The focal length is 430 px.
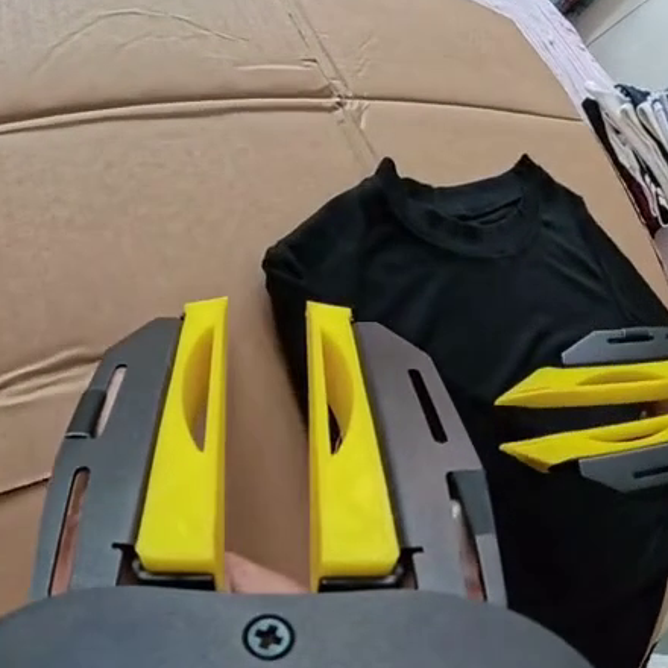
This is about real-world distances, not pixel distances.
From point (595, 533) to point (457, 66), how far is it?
601mm

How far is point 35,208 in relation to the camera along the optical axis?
0.193 m

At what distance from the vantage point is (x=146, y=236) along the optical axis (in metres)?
0.227

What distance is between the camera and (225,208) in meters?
0.262

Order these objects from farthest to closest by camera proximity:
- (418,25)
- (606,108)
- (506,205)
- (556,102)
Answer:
(606,108), (556,102), (418,25), (506,205)

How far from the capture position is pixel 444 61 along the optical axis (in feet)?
1.649

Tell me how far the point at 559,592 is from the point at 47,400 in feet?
1.460

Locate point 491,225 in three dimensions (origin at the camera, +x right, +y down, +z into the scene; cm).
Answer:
(16.1, -10.6, 41.3)

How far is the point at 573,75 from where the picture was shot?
1012 millimetres

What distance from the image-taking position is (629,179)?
2.959ft

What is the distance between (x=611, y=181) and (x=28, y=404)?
1012mm

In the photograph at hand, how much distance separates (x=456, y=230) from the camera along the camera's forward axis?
14.67 inches

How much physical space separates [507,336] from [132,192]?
32.4cm

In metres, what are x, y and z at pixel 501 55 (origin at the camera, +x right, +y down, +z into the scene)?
(0.325, -0.489, 0.654)

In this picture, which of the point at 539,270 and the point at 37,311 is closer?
the point at 37,311

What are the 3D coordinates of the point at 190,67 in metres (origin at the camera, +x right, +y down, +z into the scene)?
(-0.103, -0.203, 0.273)

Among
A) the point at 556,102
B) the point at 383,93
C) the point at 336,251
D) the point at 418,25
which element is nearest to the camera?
the point at 336,251

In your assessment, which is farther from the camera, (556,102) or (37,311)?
(556,102)

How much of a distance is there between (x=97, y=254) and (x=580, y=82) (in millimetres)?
1380

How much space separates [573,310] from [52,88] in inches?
21.54

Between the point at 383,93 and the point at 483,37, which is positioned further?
the point at 483,37

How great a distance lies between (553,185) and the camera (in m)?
0.533

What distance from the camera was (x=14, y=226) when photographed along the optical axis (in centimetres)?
18.4
